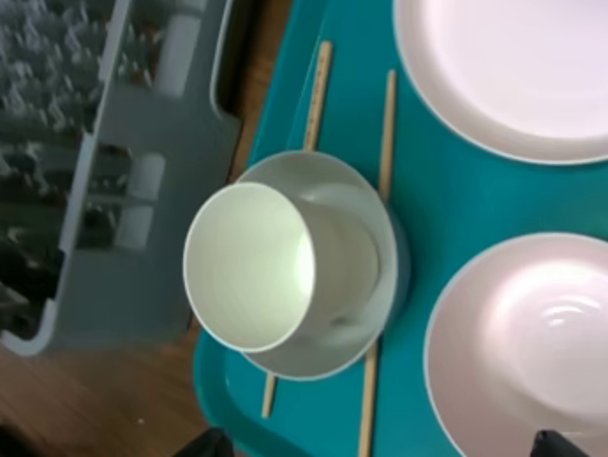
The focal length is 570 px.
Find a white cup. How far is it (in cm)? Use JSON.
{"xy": [281, 253], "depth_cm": 25.5}
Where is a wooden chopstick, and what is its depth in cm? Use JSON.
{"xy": [390, 92], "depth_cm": 33.6}
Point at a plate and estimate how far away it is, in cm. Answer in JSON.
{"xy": [566, 348], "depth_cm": 28.0}
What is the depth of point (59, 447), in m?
0.467
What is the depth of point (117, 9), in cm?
30.1
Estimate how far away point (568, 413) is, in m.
0.280
